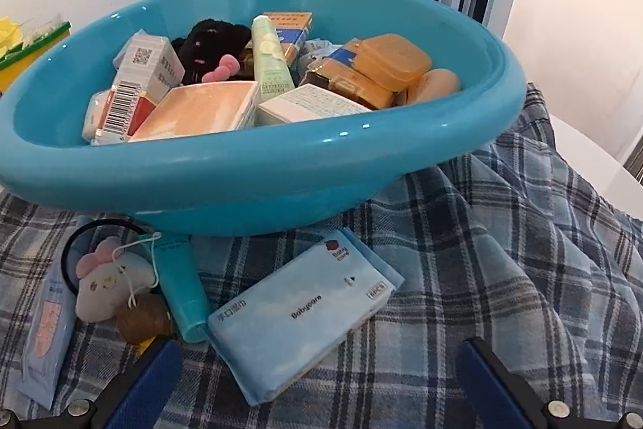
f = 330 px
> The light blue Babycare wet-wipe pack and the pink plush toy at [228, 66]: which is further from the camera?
the pink plush toy
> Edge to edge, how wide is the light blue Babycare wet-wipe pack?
approx. 41 mm
